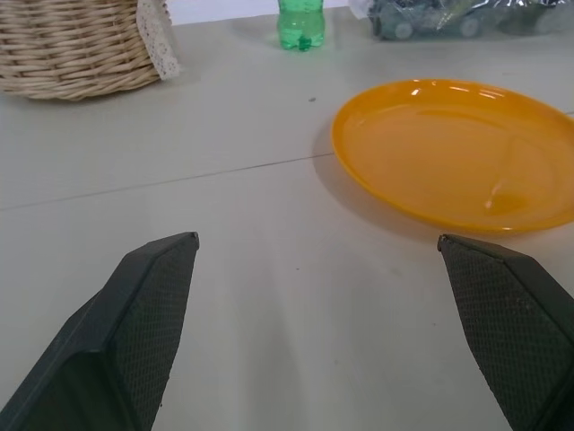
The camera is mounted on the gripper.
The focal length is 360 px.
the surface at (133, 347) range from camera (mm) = 63
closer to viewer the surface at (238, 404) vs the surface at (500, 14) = surface at (238, 404)
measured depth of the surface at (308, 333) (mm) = 186
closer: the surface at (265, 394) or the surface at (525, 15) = surface at (265, 394)
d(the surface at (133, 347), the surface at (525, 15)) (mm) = 609
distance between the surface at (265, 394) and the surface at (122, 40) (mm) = 399
